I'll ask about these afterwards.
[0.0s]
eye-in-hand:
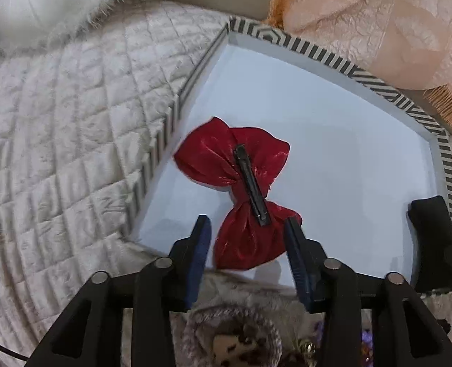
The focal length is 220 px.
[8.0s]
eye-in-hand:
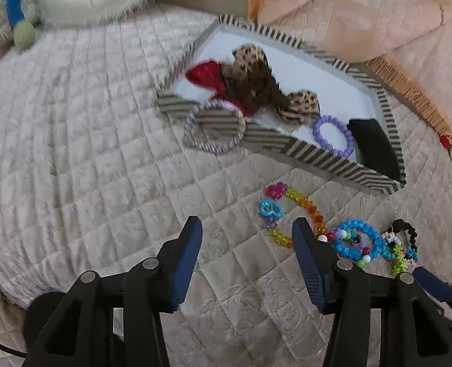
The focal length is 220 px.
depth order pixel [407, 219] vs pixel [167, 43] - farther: pixel [167, 43]
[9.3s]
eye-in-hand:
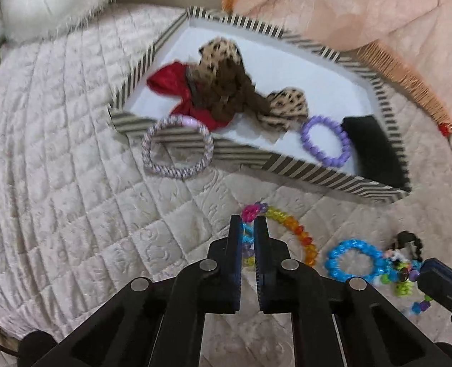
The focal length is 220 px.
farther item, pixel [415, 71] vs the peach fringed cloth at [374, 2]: pixel [415, 71]
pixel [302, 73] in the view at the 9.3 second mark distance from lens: 27.7 centimeters
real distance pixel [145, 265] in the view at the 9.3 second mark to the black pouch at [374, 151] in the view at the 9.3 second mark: 25.0 centimeters
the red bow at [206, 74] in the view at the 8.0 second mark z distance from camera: 25.2 centimeters
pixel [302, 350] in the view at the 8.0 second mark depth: 15.5 centimeters
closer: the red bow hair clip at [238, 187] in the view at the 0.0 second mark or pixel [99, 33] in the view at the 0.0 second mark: the red bow hair clip at [238, 187] in the view at the 0.0 second mark
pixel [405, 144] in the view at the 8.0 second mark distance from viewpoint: 31.3 centimeters
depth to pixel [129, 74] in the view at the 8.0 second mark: 25.4 centimeters
